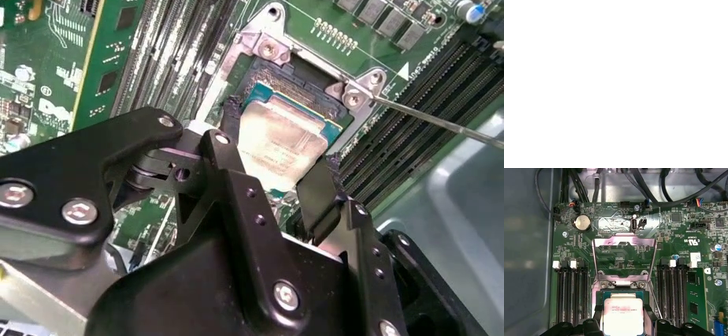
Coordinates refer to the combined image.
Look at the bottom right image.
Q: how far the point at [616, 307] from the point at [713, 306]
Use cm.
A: Somewhere around 12.2 centimeters.
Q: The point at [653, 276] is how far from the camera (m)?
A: Approximately 0.174 meters.
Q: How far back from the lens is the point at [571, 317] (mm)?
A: I'd estimate 168 millimeters.
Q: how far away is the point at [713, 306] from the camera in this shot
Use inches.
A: It's about 6.7 inches away.
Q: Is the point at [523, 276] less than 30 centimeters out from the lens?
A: yep
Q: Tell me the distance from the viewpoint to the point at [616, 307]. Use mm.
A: 151 millimeters.
